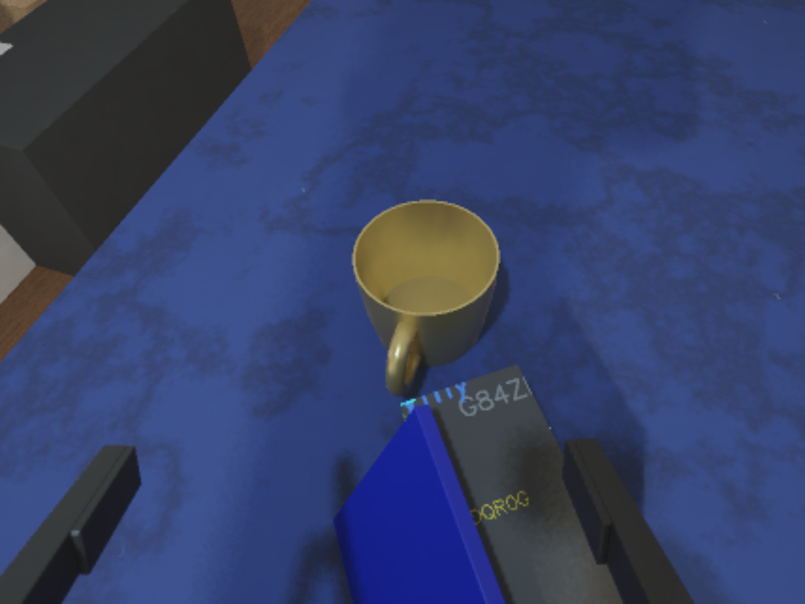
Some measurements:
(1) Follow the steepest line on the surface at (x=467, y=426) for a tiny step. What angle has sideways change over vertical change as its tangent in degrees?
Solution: 90°
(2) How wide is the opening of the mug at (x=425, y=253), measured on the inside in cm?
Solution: 7.6 cm
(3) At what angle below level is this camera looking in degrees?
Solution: 56°
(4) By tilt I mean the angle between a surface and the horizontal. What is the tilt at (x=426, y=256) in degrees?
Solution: 82°
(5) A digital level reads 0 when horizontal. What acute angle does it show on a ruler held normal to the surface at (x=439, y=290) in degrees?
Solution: 90°
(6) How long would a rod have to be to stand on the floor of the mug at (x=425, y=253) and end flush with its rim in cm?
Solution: 6.3 cm
